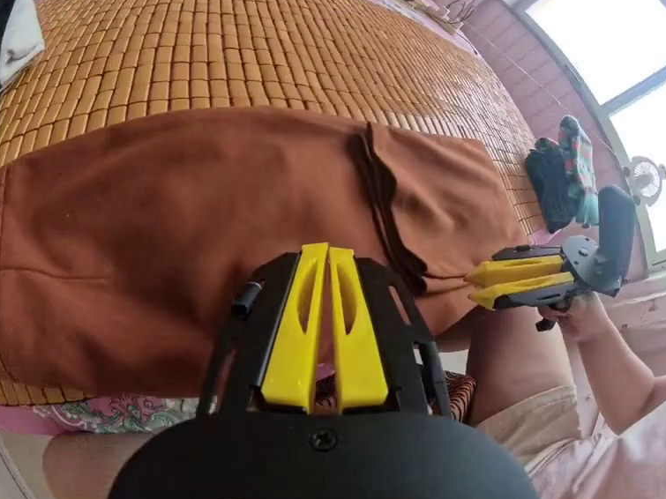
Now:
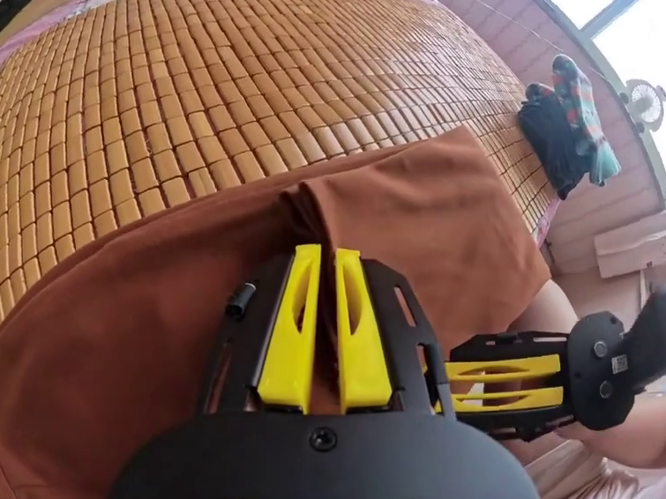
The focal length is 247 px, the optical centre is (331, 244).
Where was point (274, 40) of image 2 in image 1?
[362, 49]
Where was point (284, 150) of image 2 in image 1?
[365, 114]
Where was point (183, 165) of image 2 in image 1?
[302, 96]
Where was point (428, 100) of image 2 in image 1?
[458, 122]
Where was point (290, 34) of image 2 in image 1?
[373, 48]
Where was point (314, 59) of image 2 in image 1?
[387, 70]
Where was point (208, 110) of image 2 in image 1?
[319, 74]
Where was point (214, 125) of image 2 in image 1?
[322, 84]
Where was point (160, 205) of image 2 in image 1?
[285, 110]
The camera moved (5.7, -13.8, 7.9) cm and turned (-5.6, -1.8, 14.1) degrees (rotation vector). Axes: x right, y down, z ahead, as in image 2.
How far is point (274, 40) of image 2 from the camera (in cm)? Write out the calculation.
Same point in image 1: (362, 49)
Lens distortion: too large to triangulate
Depth by eye ≈ 29.0 cm
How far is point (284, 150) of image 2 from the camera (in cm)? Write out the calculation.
Same point in image 1: (365, 114)
Lens distortion: too large to triangulate
Depth by eye ≈ 23.9 cm
